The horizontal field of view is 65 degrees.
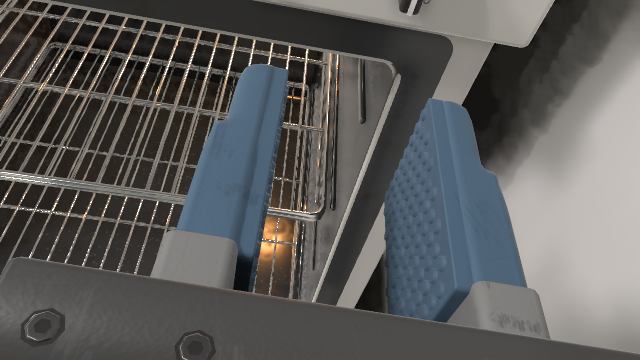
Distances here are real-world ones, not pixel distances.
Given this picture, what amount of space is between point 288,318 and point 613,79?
31.2 cm

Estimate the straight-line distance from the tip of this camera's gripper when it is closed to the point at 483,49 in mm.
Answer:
210

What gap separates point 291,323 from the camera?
2.58 inches

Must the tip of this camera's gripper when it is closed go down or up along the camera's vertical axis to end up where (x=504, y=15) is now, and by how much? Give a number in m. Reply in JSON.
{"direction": "up", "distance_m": 0.070}

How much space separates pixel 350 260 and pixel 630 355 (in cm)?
43.1

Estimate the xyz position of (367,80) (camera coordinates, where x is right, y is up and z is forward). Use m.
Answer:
(0.040, 0.084, 0.424)

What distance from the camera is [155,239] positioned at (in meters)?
0.757

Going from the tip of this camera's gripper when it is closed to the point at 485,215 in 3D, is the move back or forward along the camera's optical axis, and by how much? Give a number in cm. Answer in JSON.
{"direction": "back", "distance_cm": 3.7}

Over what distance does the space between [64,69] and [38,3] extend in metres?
0.129

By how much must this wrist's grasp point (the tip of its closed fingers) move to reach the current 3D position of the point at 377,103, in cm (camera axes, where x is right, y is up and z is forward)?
(3.6, 4.6, 23.8)

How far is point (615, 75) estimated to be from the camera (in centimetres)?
30.5

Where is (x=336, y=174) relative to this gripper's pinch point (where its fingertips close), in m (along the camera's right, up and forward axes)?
(0.011, -0.004, 0.384)

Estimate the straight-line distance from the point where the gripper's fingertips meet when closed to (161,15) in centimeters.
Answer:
21.2

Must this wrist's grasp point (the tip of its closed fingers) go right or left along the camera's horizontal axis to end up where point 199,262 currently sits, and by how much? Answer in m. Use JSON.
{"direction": "left", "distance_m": 0.024}

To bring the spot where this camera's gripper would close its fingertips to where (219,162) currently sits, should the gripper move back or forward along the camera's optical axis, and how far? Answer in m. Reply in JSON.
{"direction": "back", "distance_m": 0.040}

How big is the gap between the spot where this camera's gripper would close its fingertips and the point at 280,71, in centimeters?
2.7

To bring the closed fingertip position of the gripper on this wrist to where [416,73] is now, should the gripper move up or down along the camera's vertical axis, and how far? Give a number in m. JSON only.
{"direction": "up", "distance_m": 0.058}

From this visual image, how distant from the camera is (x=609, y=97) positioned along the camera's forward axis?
307mm

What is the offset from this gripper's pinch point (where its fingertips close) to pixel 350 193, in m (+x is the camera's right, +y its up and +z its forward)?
(0.020, -0.022, 0.296)

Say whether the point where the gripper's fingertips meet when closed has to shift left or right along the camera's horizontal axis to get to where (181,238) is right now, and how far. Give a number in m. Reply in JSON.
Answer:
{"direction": "left", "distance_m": 0.027}
